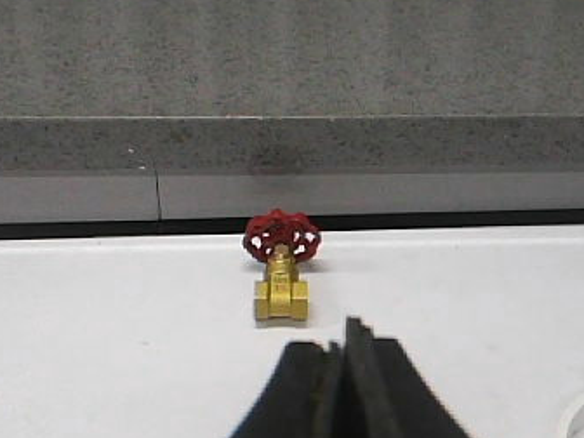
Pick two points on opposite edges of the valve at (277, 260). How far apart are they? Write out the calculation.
Actual size ≈ 7.2 cm
Opposite edges: (267, 318), (286, 212)
Apparent size = √((286 - 267)² + (318 - 212)²) = 108 px
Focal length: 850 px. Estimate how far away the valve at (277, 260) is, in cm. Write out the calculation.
Depth = focal length · actual size / apparent size = 850 · 7.2 / 108 = 56.7 cm
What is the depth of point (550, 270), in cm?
59.1
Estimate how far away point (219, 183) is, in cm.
59.8
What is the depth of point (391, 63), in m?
0.650
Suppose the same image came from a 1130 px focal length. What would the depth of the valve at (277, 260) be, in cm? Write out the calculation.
Depth = focal length · actual size / apparent size = 1130 · 7.2 / 108 = 75.3 cm
